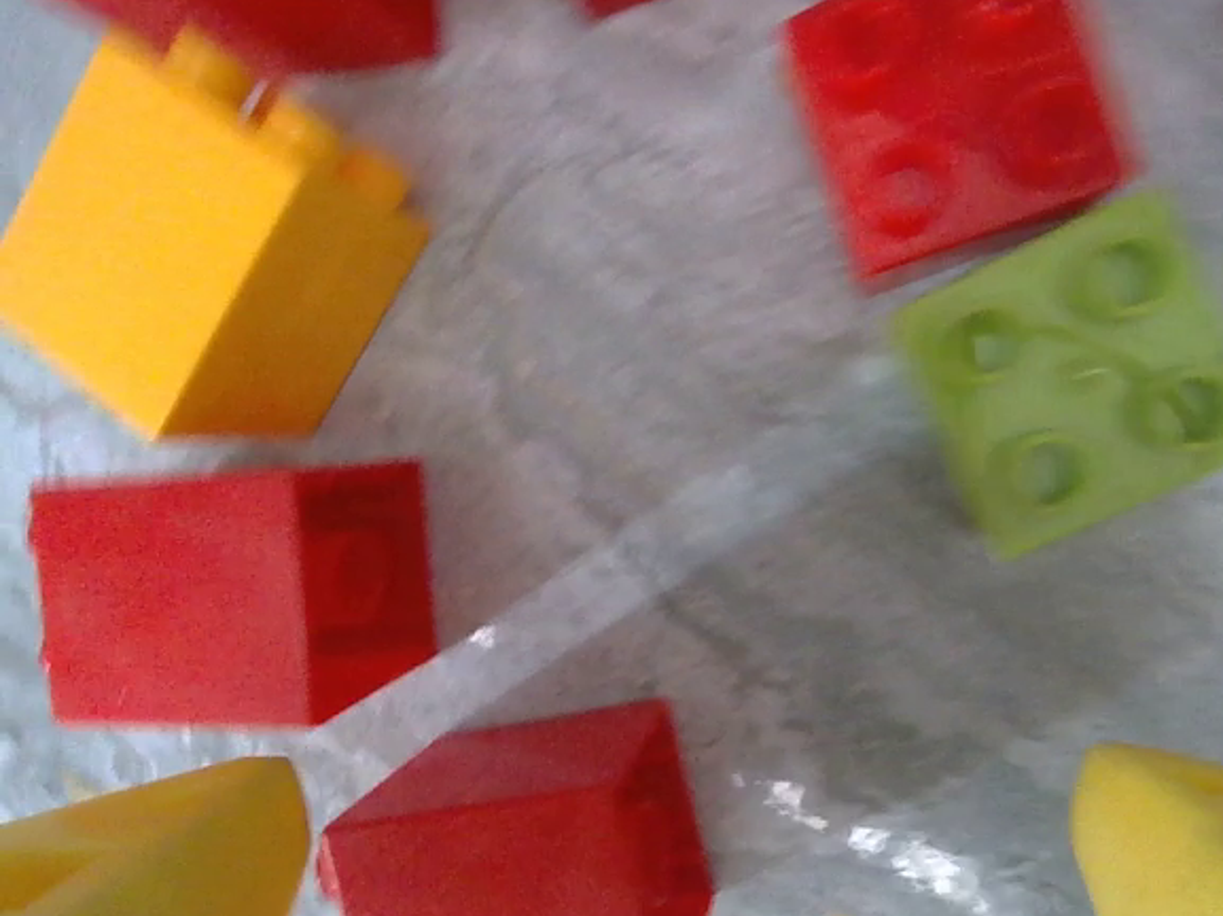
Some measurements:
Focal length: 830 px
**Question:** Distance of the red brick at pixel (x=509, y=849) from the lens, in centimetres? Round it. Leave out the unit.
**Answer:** 10

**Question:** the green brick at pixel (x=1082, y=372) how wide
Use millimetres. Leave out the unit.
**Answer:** 32

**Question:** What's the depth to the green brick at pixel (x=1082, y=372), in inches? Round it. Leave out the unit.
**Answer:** 4

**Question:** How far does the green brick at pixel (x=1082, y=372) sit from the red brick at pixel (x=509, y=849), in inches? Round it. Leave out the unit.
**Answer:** 3

